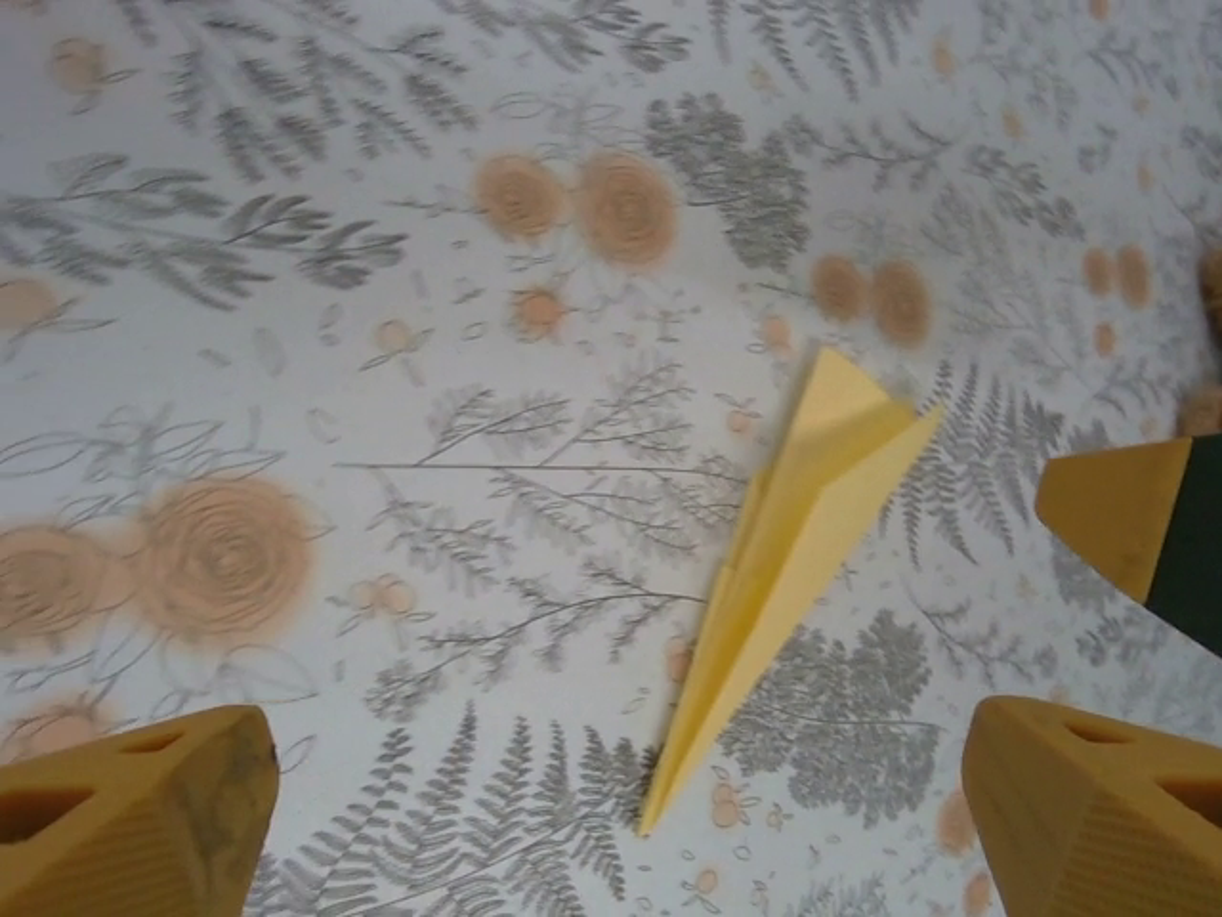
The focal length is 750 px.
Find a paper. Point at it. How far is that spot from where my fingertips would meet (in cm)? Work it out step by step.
Where the fingertips would meet: at (618, 739), depth ~ 9.3 cm
Paper: at (850, 444), depth ~ 30.6 cm
Forward = object depth - fingertip depth = 30.6 - 9.3 = 21.3 cm
Right of the fingertips ~ 9.9 cm
Down from the fingertips ~ -4.1 cm
Distance = sqrt(forward**2 + right**2 + down**2) = sqrt(21.3**2 + 9.9**2 + (-4.1)**2) = 23.8 cm
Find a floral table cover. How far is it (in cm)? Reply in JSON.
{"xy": [417, 314], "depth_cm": 22.9}
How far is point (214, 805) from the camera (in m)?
0.082
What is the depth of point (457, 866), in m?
0.227
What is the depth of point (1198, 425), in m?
0.467
